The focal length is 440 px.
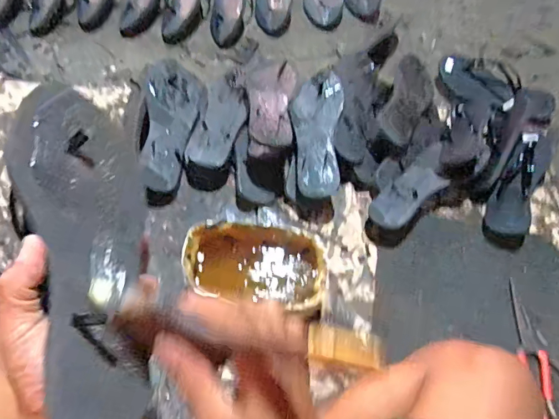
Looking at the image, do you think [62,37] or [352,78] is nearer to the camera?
[352,78]

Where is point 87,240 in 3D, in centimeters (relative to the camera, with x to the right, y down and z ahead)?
(-13.3, 2.2, 30.2)

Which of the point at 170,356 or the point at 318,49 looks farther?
the point at 318,49

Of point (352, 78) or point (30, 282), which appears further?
point (352, 78)

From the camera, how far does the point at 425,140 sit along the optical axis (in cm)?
75.5

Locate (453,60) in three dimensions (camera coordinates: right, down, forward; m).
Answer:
(0.338, -0.290, 0.849)

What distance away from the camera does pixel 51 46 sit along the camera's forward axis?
878 mm

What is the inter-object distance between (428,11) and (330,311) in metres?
0.721

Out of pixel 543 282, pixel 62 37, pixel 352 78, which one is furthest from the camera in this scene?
pixel 62 37

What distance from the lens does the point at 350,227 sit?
726mm

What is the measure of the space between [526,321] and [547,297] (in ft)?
0.184

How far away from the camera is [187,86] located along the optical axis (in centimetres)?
76.1

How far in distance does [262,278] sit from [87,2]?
2.327 feet

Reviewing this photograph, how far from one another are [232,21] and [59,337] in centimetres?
77.9

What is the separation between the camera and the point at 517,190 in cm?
70.6

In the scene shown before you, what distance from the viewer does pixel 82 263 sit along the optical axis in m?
0.292

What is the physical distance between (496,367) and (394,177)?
1.230ft

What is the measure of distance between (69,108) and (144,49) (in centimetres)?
65.8

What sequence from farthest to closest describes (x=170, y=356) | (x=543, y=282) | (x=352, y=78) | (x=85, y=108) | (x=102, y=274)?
(x=352, y=78), (x=543, y=282), (x=85, y=108), (x=102, y=274), (x=170, y=356)

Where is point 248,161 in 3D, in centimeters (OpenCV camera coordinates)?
(-5.2, -7.9, 72.2)

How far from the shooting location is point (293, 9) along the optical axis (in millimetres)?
943

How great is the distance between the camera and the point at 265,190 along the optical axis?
726mm

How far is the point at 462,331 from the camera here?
0.634 m
